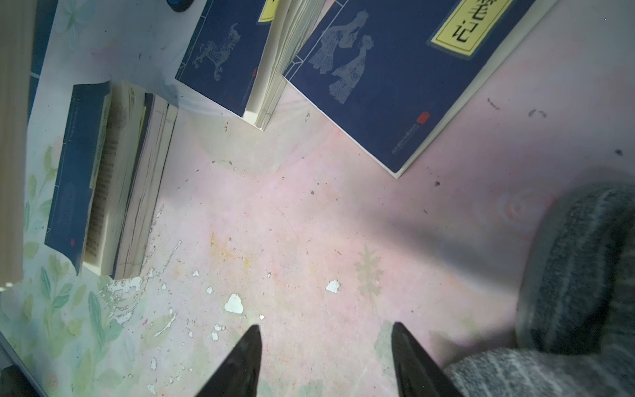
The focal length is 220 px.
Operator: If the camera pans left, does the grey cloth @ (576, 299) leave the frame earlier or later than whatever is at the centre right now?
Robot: Earlier.
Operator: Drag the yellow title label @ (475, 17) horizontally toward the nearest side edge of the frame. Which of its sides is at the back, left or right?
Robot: Left.
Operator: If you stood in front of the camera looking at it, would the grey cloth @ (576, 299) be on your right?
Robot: No.
